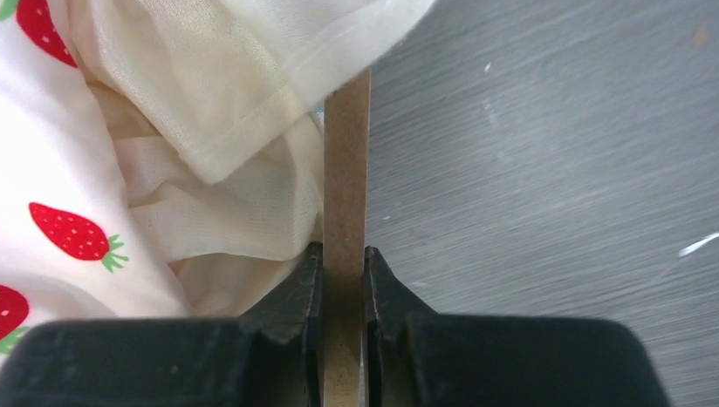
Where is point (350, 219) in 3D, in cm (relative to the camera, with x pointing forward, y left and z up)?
(10.7, 0.3, -0.4)

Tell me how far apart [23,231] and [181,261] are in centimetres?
4.7

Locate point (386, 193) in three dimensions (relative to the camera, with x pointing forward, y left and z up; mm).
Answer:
(232, -17, 6)

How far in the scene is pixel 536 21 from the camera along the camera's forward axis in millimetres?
199

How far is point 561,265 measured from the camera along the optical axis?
0.23m

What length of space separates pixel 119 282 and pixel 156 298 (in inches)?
0.51

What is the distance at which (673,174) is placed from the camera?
0.21 m

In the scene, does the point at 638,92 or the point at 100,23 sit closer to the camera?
the point at 100,23

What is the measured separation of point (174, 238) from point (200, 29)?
0.239ft

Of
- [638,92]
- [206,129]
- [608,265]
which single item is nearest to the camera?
[206,129]

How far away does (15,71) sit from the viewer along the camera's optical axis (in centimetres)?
10.7

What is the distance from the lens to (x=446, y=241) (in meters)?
0.24

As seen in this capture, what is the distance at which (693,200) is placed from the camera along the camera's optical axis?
21.6 cm

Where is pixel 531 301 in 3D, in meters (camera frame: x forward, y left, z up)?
(0.243, -0.111, -0.064)

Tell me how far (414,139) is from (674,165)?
0.14 meters

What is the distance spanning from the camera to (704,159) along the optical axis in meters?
0.21

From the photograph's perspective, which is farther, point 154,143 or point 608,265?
point 608,265

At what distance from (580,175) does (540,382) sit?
0.723 feet

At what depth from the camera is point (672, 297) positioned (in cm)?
23.3

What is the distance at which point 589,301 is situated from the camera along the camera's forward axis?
239 millimetres

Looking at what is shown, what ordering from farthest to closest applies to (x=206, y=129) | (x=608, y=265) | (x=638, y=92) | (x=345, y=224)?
(x=608, y=265)
(x=638, y=92)
(x=206, y=129)
(x=345, y=224)

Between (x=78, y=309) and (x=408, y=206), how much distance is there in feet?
0.56

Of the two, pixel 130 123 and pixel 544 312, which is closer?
pixel 130 123
